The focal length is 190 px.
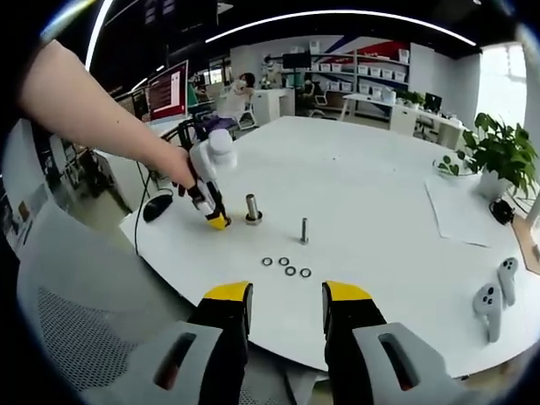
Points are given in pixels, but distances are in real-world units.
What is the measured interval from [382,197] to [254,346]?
17.49 inches

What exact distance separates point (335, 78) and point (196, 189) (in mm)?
6355

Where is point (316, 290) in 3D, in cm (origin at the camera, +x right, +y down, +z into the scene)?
(7.2, 13.9, 26.2)

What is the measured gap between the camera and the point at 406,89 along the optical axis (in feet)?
11.656

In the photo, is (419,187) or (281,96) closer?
(419,187)

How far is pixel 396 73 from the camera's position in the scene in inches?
135.93

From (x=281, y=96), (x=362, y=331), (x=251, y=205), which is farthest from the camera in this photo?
(x=281, y=96)

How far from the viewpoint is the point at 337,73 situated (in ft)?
15.123

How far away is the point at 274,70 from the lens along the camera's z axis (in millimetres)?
4461

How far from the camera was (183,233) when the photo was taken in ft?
1.306

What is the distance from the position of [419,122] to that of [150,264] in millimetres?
5242

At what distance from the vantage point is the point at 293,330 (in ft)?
0.708

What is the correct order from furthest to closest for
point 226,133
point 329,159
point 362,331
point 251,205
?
point 329,159 → point 251,205 → point 226,133 → point 362,331

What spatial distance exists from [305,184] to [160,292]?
0.439 meters

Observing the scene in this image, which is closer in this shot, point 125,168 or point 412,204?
point 412,204

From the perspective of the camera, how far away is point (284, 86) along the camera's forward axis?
4.503 meters

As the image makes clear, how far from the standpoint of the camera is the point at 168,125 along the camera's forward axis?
0.627 m

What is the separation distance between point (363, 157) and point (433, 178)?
29.4 centimetres

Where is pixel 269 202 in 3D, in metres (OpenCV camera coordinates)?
(-0.002, 0.000, 0.453)

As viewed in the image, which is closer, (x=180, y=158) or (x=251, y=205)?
(x=180, y=158)

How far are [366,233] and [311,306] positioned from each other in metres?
0.192

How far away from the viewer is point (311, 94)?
4398 millimetres

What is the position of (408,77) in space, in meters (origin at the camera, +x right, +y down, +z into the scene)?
(3.943, -3.681, 3.293)
